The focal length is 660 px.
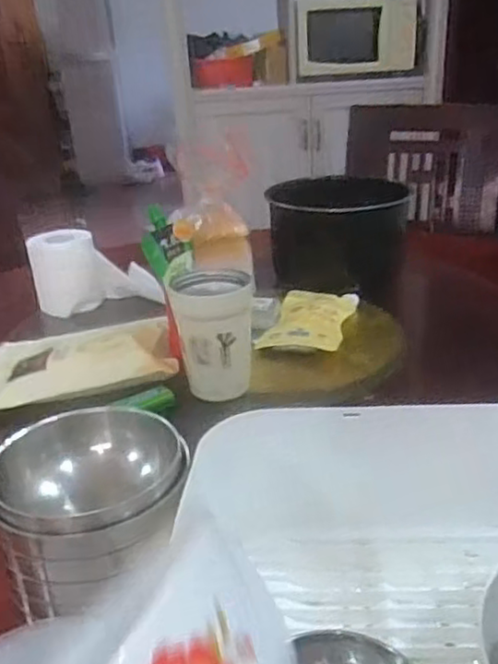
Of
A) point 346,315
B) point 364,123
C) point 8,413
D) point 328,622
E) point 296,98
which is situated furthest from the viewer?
point 296,98

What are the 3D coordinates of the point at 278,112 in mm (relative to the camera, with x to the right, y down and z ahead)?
(113, -811, 2488)

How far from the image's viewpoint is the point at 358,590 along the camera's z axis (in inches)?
19.61

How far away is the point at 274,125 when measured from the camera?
2517 millimetres

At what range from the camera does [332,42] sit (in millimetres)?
2500

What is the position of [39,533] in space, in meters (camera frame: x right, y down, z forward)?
(-0.136, 0.131, 0.428)

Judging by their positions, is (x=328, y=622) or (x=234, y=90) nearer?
(x=328, y=622)

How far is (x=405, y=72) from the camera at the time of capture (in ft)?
8.207

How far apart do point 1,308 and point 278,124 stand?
139.4 cm

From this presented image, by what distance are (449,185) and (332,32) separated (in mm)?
1248

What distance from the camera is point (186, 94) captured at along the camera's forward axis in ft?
8.038

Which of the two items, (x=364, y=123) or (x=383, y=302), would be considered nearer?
(x=383, y=302)

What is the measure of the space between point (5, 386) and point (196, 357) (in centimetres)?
23.4

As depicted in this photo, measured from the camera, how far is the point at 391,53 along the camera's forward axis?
2.476m

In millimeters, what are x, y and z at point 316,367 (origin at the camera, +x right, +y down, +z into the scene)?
(83, 44, 804)

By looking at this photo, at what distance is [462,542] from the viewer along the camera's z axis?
0.533 m

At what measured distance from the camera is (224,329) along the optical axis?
2.334 ft

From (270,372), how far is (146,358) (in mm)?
148

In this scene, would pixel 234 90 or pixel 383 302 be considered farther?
pixel 234 90

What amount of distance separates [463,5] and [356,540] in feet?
7.589

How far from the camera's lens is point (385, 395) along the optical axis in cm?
80.1

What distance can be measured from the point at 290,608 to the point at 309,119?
2251 mm

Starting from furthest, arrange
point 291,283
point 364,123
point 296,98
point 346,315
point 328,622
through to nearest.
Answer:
point 296,98 > point 364,123 > point 291,283 > point 346,315 > point 328,622
